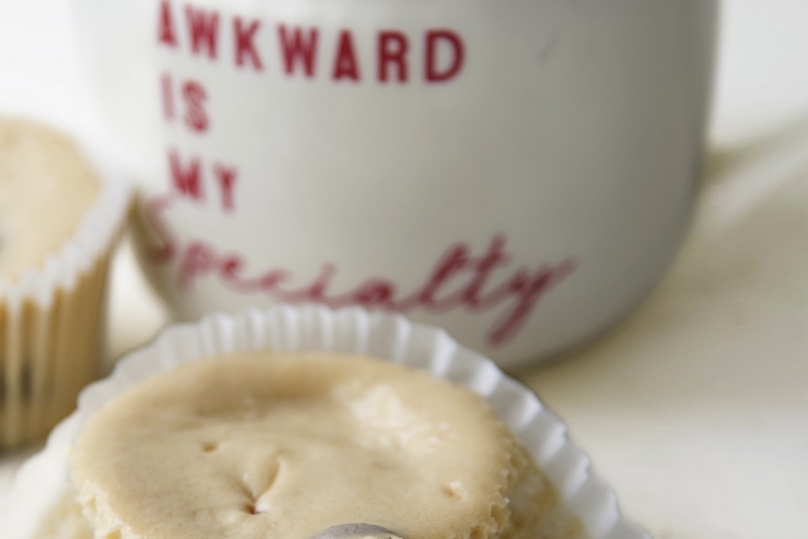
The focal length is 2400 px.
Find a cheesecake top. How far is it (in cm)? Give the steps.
Location: (294, 464)
Edge pixels: (71, 467), (511, 455)
Size in the image = sqrt((511 - 71)**2 + (467 - 455)**2) = 440 px
Actual size ~ 6.4 cm
Depth = focal length * actual size / size in the image = 2400 * 6.4 / 440 = 34.9 cm
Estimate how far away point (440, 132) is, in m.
0.38
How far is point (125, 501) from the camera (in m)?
0.34
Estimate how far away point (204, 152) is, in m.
0.40
